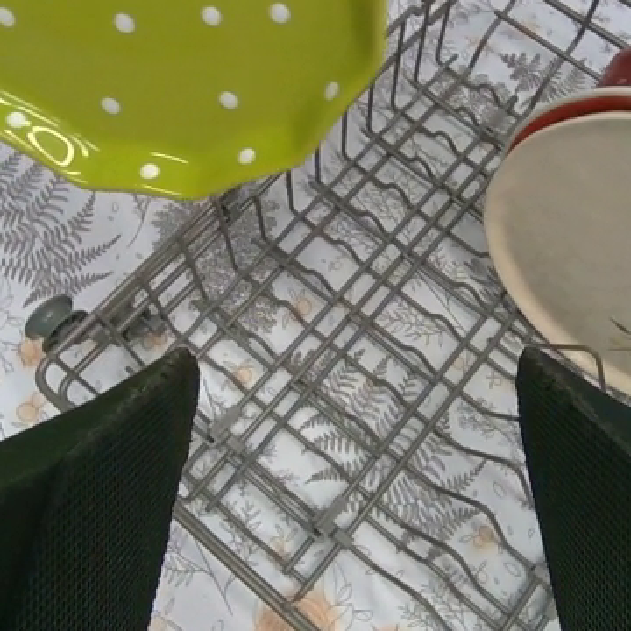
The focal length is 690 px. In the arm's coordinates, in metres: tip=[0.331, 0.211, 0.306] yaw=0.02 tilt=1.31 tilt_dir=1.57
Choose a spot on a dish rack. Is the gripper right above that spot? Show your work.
Dish rack: at (344, 311)
Spot straight below the gripper: (334, 509)
Offset right in the image ≈ 0.005 m
Offset up in the image ≈ 0.127 m
Image right, in the arm's axes = (cos(yaw), sin(yaw)) = (cos(0.02), sin(0.02)) = (1.000, 0.020)
Image up, in the arm's axes = (-sin(yaw), cos(yaw)) = (-0.020, 1.000)
Move = offset right × image right + offset up × image up = 0.005 × (1.000, 0.020) + 0.127 × (-0.020, 1.000) = (0.002, 0.127) m
Goal = tip + move = (0.331, 0.211) + (0.002, 0.127) = (0.333, 0.338) m
Length of the move = √(0.002² + 0.127²) = 0.127 m
Lined up (within 0.02 m)? 0.127 ≥ 0.02, so no
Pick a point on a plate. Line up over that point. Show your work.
Plate: at (153, 16)
Spot straight below the gripper: (334, 509)
Offset right in the image ≈ -0.072 m
Offset up in the image ≈ 0.145 m
Image right, in the arm's axes = (cos(yaw), sin(yaw)) = (cos(0.02), sin(0.02)) = (1.000, 0.020)
Image up, in the arm's axes = (-sin(yaw), cos(yaw)) = (-0.020, 1.000)
Move = offset right × image right + offset up × image up = -0.072 × (1.000, 0.020) + 0.145 × (-0.020, 1.000) = (-0.075, 0.144) m
Goal = tip + move = (0.331, 0.211) + (-0.075, 0.144) = (0.256, 0.355) m
Length of the move = √((-0.075)² + 0.144²) = 0.162 m
Lined up already (within 0.02 m)? 0.162 ≥ 0.02, so no
